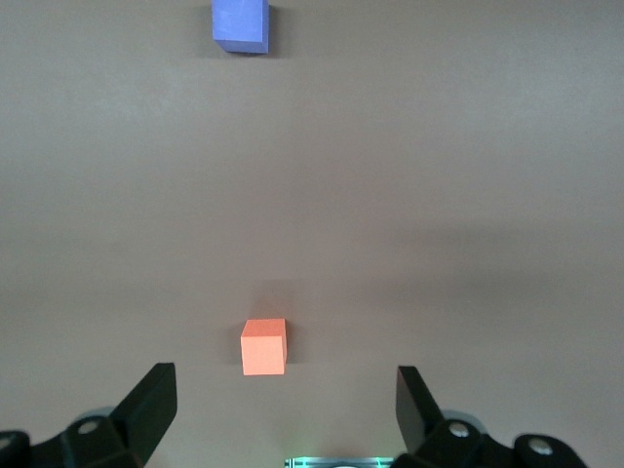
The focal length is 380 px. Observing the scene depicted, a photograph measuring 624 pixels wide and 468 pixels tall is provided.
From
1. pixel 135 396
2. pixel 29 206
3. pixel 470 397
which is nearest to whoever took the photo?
pixel 135 396

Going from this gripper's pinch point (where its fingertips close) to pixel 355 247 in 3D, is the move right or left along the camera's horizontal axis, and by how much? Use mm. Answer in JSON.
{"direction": "right", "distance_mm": 73}

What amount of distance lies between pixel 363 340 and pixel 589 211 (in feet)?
1.307

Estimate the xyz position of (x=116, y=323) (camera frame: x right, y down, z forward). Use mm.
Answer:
(-317, 141, 600)

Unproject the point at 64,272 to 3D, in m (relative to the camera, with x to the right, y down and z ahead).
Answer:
(-0.386, 0.057, 0.577)

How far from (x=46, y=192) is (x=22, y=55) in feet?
0.606

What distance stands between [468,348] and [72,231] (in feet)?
2.128

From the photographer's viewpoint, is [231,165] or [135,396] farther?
[231,165]

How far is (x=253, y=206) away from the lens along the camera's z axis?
557 millimetres

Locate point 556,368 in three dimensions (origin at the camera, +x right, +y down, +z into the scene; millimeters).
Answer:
(407, 223, 629)

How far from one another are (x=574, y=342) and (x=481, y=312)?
172 millimetres

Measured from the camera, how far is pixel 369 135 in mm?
534

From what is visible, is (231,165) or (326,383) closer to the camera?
(231,165)

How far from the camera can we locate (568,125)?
0.534 meters

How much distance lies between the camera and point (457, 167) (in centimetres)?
54.7

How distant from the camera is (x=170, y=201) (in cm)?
55.3

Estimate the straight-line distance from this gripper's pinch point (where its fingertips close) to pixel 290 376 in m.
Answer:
0.497

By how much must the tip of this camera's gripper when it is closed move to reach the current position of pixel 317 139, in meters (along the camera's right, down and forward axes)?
(0.015, -0.195, 0.371)

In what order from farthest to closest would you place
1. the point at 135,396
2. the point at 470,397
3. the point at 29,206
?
the point at 470,397, the point at 29,206, the point at 135,396

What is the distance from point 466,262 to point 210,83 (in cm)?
45.9

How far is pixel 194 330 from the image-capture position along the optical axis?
0.605 meters

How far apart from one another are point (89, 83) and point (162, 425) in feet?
1.745

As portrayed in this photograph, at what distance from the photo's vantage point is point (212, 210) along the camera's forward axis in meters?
0.557

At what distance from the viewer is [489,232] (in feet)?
1.873

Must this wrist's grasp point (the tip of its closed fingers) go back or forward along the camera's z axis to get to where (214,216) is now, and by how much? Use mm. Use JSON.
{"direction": "forward", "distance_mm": 396}

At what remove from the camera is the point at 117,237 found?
56.6 centimetres
